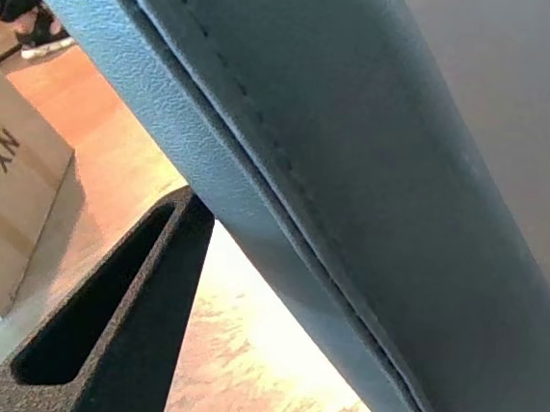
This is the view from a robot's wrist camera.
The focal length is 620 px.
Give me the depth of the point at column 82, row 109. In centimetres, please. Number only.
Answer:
186
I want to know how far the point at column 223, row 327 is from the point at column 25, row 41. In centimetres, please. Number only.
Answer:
164
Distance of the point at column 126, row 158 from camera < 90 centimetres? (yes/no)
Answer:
no
